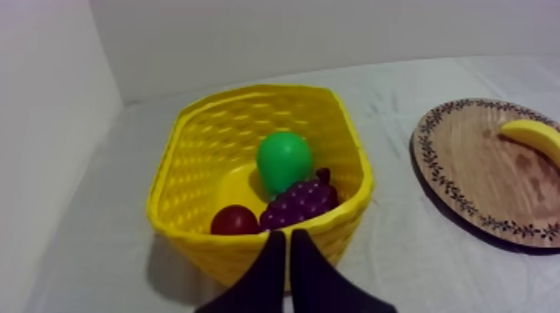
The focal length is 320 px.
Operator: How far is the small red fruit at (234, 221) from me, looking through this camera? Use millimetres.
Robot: I'd say 305 millimetres.
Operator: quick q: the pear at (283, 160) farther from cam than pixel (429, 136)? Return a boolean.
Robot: False
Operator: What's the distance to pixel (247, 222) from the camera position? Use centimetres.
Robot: Roughly 30.9 centimetres from the viewpoint.
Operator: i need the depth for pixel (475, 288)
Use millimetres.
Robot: About 251 millimetres.
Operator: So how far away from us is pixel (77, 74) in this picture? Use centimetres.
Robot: It's roughly 50.5 centimetres from the lens.
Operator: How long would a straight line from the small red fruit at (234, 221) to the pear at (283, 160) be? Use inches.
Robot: About 3.8 inches, straight-line.
